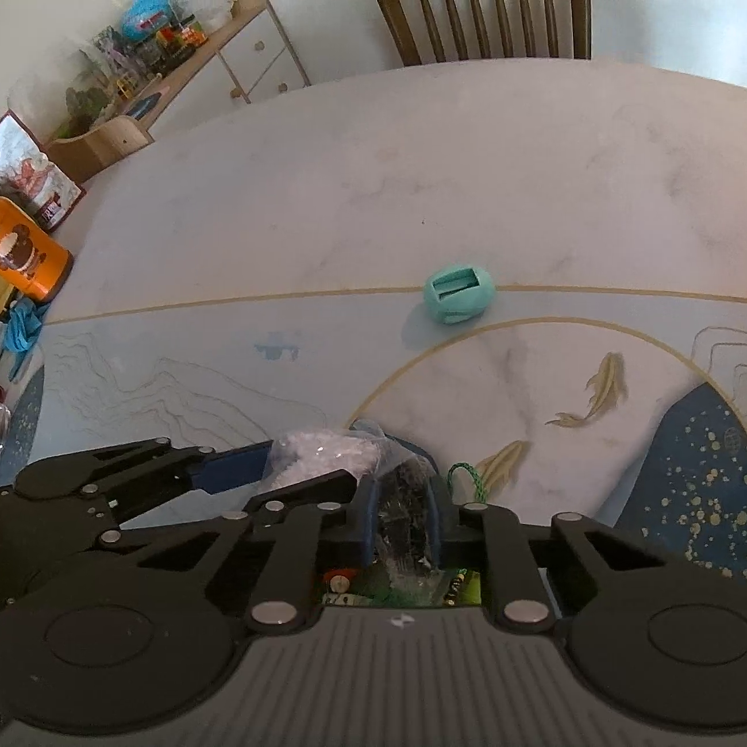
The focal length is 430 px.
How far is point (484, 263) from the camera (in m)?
0.25
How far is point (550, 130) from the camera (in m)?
0.28
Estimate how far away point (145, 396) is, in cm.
28.7
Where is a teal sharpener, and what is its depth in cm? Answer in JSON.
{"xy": [457, 294], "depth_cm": 22.2}
